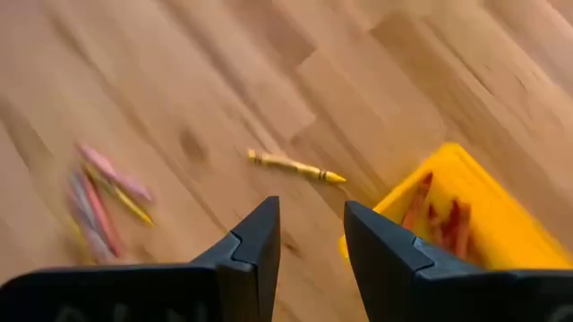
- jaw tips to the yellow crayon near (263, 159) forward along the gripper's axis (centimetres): 16.1
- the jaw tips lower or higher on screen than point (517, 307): higher
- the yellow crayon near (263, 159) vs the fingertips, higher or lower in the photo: higher
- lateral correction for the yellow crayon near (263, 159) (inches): 1.5 to the left
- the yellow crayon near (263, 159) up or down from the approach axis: down
